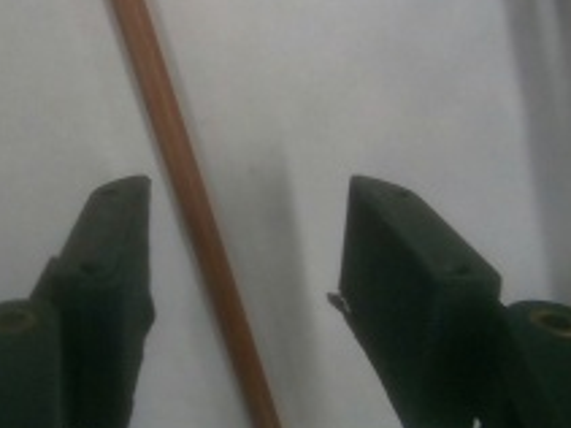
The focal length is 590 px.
In this image, is the spot at 385,47 over 8 cm away from the camera?
[A] No
[B] Yes
[B] Yes
In this image, is the spot at 331,258 over 23 cm away from the camera?
[A] No
[B] Yes
[A] No
In this image, is the spot at 79,44 over 7 cm away from the camera?
[A] No
[B] Yes
[B] Yes
In this image, is the spot at 242,28 over 20 cm away from the camera?
[A] Yes
[B] No
[B] No
In this image, is the spot at 461,285 over 11 cm away from the camera?
[A] Yes
[B] No
[B] No
In this image, is the spot at 120,394 over 4 cm away from the camera?
[A] No
[B] Yes
[B] Yes
